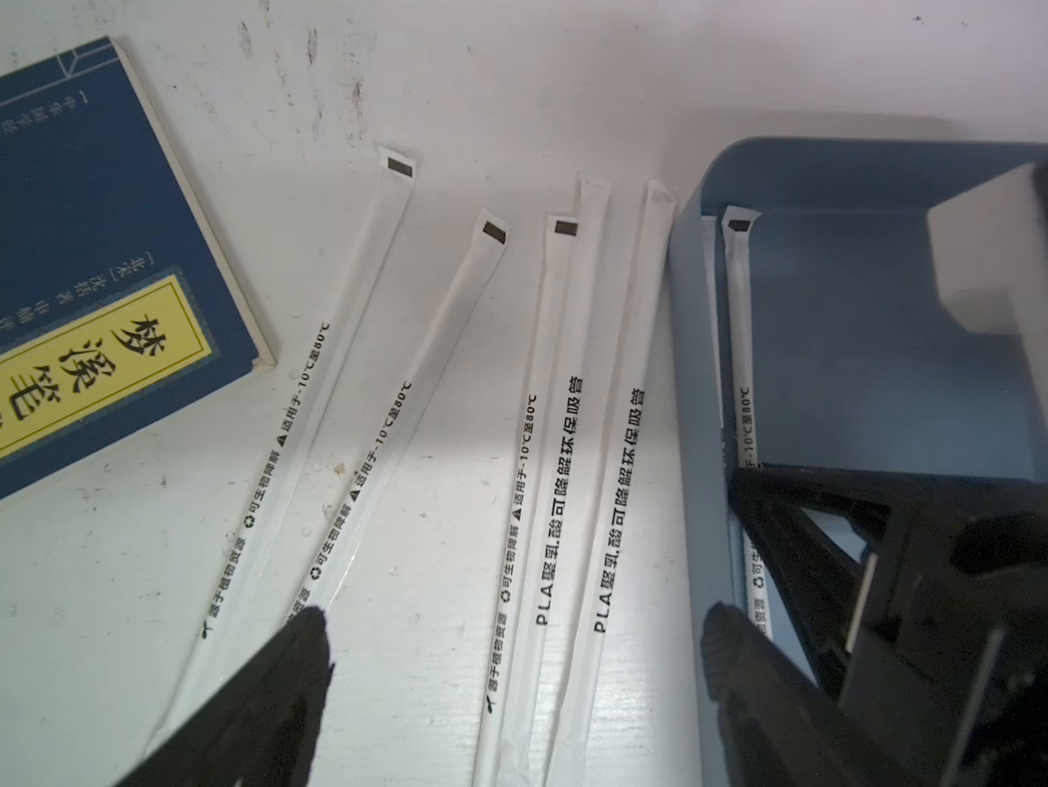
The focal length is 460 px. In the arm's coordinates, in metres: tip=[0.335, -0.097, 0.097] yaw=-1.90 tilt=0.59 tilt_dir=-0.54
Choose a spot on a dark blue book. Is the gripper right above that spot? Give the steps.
Dark blue book: pixel (20, 282)
Where the gripper would land: (500, 530)
Error right in the image ≈ -0.167 m
Error up in the image ≈ 0.087 m
Image right, in the arm's axes = (cos(yaw), sin(yaw)) = (cos(-1.90), sin(-1.90)) = (-0.323, -0.946)
Image up, in the arm's axes = (-sin(yaw), cos(yaw)) = (0.946, -0.323)
Move = error right × image right + error up × image up = -0.167 × (-0.323, -0.946) + 0.087 × (0.946, -0.323) = (0.136, 0.130) m
Target = tip + move = (0.335, -0.097) + (0.136, 0.130) = (0.471, 0.033) m
Length of the move = √(0.136² + 0.130²) = 0.188 m
Lined up (within 0.02 m)? 0.188 ≥ 0.02, so no
